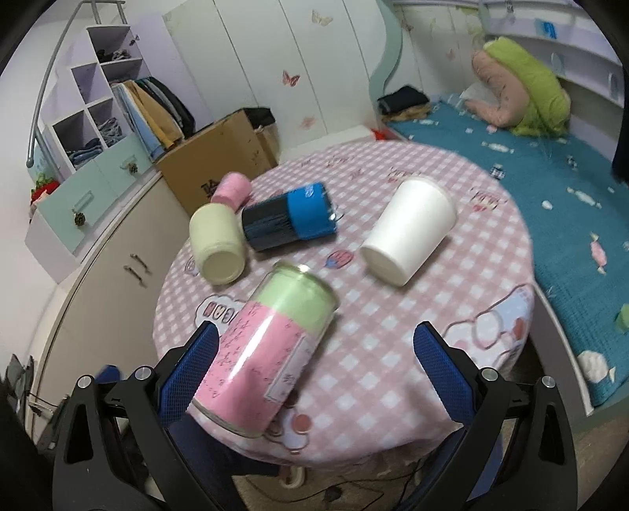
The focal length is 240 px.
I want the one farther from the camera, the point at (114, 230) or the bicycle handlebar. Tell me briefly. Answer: I don't see a bicycle handlebar.
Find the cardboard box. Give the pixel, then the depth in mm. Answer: (219, 157), 985 mm
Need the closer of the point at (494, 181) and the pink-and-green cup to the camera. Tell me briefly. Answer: The pink-and-green cup is closer.
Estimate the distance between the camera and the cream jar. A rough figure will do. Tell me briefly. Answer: The depth is 270 mm.
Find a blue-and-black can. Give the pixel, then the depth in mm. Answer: (288, 222), 276 mm
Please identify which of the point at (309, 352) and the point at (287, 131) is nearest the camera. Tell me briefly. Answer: The point at (309, 352).
